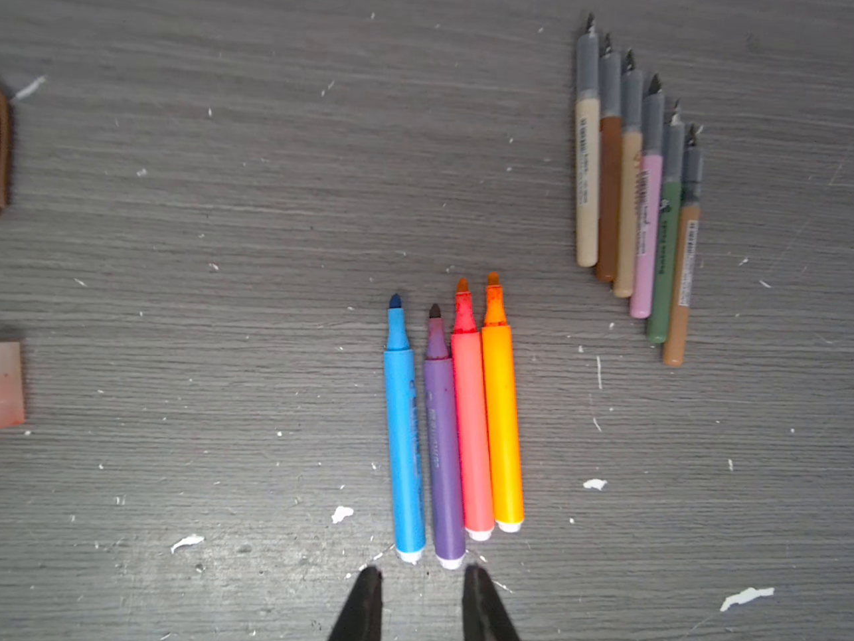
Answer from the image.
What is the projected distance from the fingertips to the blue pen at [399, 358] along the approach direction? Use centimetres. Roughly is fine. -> Approx. 13cm.
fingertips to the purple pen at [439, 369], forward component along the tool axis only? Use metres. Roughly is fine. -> Around 0.13m to go.
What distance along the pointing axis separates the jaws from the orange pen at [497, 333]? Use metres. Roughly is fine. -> Around 0.13m forward.
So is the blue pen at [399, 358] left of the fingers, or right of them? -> It's left for the blue pen at [399, 358].
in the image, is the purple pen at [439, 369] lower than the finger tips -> No.
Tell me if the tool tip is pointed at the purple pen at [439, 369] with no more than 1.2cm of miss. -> No.
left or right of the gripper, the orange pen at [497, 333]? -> That's right.
